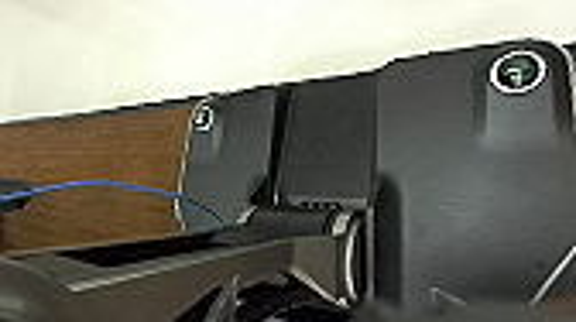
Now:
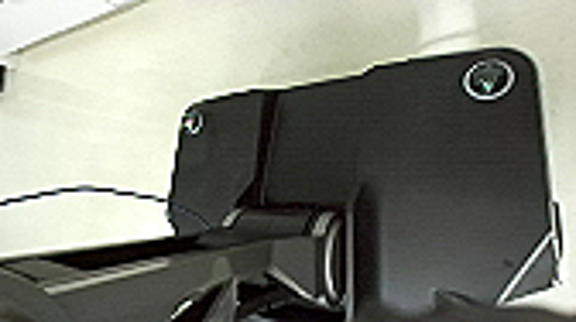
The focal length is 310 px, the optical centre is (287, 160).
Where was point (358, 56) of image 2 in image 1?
[375, 48]
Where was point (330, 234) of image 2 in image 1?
[351, 232]
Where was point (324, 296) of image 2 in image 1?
[344, 298]
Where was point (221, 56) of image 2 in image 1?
[230, 50]
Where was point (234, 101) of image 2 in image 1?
[247, 96]
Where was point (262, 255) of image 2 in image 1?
[284, 257]
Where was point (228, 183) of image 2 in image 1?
[241, 180]
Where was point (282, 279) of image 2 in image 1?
[303, 279]
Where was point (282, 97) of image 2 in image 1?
[296, 93]
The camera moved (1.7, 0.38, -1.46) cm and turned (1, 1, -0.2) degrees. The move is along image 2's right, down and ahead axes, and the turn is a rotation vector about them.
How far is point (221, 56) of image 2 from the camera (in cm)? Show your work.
In image 1: (230, 50)
Lens distortion: small
With the camera's turn undone = (230, 50) rotated by (-1, -1, 0.2) degrees = (225, 55)
Disparity in x = 225 − 221 = 4 px, too small to triangulate
Estimated depth ≈ 102.1 cm
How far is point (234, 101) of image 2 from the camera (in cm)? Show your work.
In image 1: (247, 96)
Lens distortion: small
With the camera's turn undone = (247, 96) rotated by (-1, -1, 0.2) degrees = (242, 101)
Disparity in x = 242 − 234 = 8 px, too small to triangulate
Estimated depth ≈ 63.6 cm
